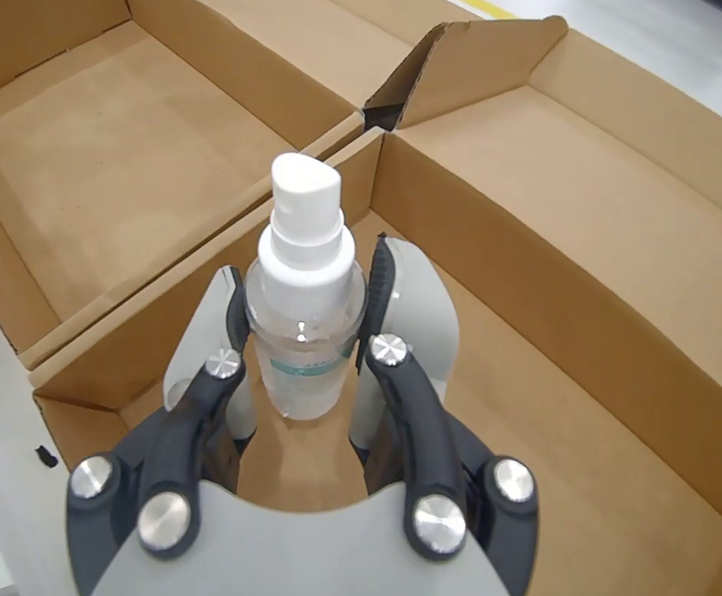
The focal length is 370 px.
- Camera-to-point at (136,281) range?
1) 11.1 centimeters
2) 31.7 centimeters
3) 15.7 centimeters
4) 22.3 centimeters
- 3
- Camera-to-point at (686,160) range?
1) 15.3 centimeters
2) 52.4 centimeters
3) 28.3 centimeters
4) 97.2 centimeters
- 3
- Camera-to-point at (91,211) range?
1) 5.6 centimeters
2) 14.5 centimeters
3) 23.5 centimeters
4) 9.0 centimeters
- 3
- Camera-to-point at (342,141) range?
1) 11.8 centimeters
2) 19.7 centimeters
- 2
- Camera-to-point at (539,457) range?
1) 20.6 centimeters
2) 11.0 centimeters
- 1
